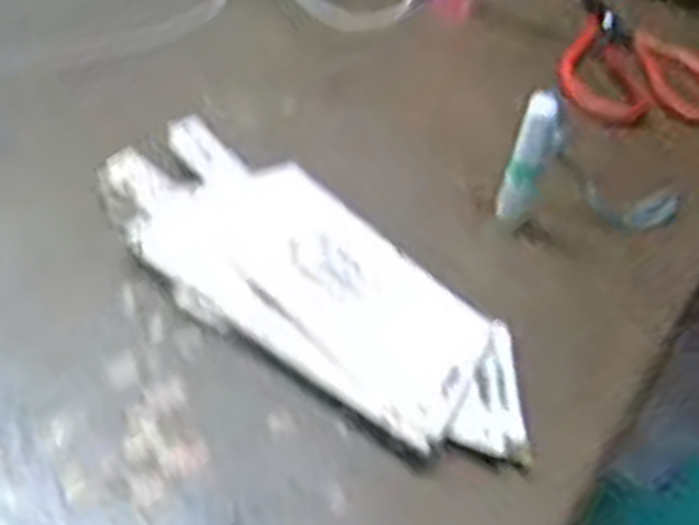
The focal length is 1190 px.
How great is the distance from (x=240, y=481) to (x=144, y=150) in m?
0.219

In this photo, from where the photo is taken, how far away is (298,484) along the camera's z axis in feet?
1.803

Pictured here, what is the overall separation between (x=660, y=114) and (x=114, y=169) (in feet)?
1.268

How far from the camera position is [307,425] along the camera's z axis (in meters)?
0.572

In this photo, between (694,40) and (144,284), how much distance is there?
1.737ft

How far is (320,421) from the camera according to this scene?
1.885 ft

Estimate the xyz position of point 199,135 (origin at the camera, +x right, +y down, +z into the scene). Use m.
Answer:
(-0.088, -0.074, 0.691)

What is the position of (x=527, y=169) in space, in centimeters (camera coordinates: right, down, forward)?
(10.0, -5.3, 68.2)

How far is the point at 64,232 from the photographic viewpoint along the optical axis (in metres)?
0.644

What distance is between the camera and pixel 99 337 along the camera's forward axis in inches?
23.66

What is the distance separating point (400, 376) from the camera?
58.4 cm

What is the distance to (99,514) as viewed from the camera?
1.714 ft

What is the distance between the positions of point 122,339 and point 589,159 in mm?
404

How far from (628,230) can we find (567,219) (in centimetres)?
4.7

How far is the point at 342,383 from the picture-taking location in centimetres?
57.5

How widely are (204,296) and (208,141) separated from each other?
12.2 cm

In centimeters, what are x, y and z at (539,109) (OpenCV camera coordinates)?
(10.3, -8.4, 65.7)

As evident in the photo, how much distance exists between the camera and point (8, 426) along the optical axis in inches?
21.78
